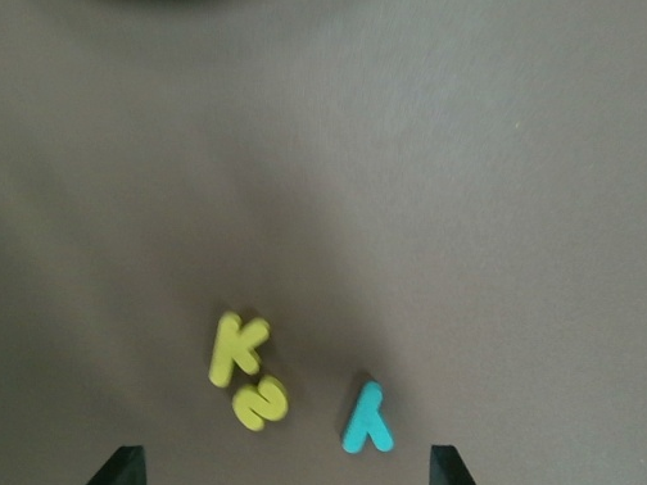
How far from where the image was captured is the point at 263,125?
214 mm

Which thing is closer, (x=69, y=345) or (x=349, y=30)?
(x=349, y=30)

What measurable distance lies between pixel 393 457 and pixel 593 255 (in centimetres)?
13.3

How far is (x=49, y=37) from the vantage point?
0.682 feet

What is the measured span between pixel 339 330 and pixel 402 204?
0.210 feet

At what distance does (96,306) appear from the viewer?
0.743 ft

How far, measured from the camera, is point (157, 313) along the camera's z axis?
0.227m

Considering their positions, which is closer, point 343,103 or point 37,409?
point 343,103

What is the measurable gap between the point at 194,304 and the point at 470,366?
0.132 m

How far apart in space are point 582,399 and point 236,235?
180 mm

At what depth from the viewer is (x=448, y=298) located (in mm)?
226

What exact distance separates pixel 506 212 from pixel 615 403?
109mm

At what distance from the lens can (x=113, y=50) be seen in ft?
0.684

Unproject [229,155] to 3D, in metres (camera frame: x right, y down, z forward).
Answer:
(-0.041, -0.037, 0.216)

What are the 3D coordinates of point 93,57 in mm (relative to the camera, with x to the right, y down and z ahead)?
(-96, -77, 209)

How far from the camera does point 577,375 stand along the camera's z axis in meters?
0.232

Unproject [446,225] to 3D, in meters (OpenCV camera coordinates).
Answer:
(0.054, -0.007, 0.221)

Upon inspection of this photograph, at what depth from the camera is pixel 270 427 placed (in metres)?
0.236

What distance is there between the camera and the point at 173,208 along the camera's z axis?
22.0 centimetres

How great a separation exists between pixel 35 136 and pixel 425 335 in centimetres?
19.3

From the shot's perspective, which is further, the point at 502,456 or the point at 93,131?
the point at 502,456
